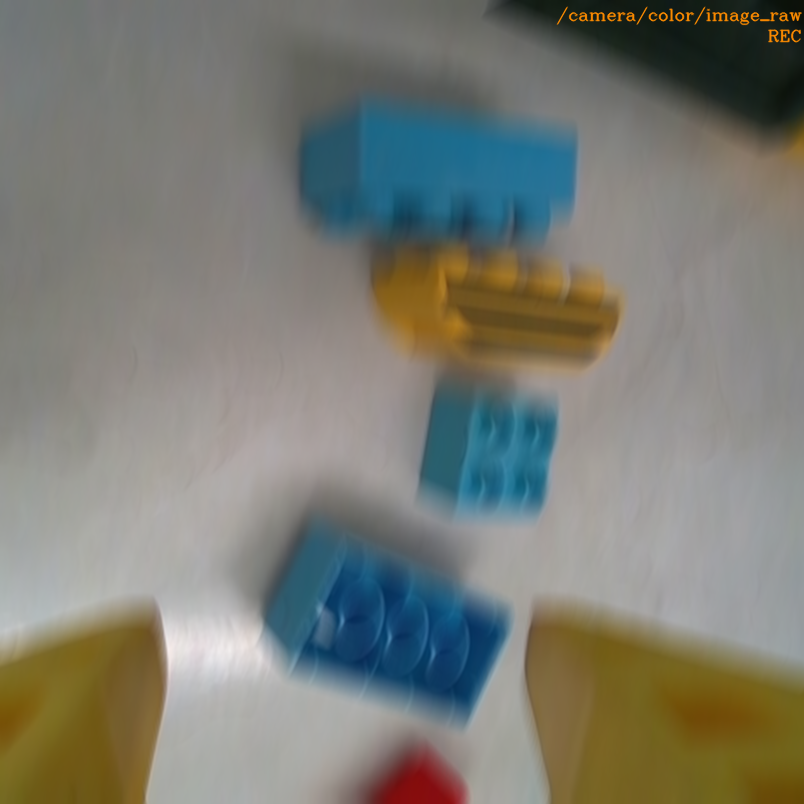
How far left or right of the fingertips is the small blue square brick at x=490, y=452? Roughly 4.1 cm to the right for the small blue square brick at x=490, y=452.
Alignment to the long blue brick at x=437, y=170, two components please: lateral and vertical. 2.2 cm to the right and 5.0 cm up.
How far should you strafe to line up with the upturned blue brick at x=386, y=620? My estimate is 1.2 cm to the right.
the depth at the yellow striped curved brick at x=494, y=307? It's about 16.5 cm away.
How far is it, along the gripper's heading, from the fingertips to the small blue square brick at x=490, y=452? 9.2 cm ahead.
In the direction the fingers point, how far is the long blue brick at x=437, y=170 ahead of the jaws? 9.1 cm forward.
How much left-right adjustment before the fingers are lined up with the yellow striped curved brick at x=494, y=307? Estimate: 3.8 cm to the right.
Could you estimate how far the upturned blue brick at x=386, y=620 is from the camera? Estimated at 17.6 cm.
